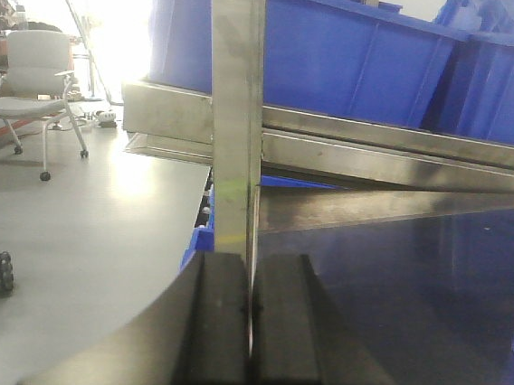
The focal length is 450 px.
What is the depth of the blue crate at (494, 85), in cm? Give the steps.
Physical span ≈ 14.8 cm
Edge pixels: (485, 138), (503, 34)
Span in the image = √((503 − 485)² + (138 − 34)²) = 106 px
Distance from the camera = focal length × physical span ÷ span in the image = 450 × 14.8 ÷ 106 = 62.8 cm
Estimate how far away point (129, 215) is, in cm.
229.2
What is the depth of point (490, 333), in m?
0.324
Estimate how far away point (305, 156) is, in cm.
59.7
